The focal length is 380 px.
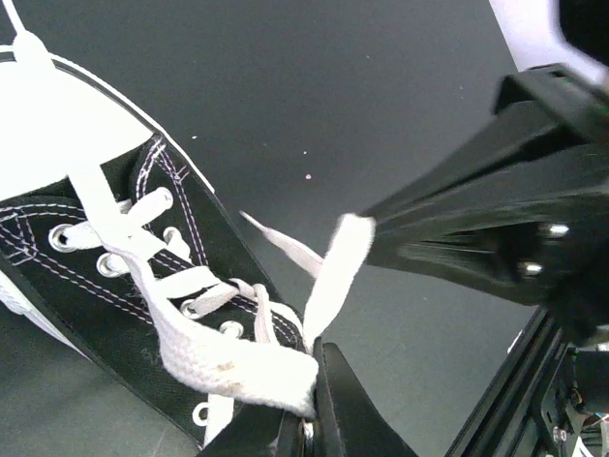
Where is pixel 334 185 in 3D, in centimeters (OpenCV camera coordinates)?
(2.1, -3.0, 26.8)

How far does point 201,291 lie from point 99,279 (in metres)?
0.035

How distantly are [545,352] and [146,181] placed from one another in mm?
441

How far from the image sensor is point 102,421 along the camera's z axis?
5.98 inches

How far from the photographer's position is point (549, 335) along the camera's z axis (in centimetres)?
42.4

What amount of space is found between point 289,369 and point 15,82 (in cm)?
13.2

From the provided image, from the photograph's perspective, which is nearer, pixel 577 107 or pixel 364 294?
pixel 577 107

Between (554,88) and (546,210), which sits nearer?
(546,210)

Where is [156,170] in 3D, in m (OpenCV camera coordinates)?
(-0.061, -0.024, 0.155)

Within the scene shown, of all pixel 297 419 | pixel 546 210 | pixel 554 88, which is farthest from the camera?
pixel 554 88

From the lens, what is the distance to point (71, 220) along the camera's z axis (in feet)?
0.415

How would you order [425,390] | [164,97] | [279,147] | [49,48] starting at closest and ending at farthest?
1. [49,48]
2. [164,97]
3. [279,147]
4. [425,390]

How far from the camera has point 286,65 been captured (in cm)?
26.7

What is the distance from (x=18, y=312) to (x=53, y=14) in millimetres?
139

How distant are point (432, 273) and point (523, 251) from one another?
0.105 ft

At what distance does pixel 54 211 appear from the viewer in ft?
0.407

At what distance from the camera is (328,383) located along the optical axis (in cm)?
6.7

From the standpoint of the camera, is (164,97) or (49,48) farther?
(164,97)

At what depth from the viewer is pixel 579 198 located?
108 millimetres

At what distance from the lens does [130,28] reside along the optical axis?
0.659 feet

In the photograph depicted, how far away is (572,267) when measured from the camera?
0.426 feet

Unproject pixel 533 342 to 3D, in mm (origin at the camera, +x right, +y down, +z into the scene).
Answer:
(244, 121, 399)

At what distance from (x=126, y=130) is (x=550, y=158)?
0.154 meters
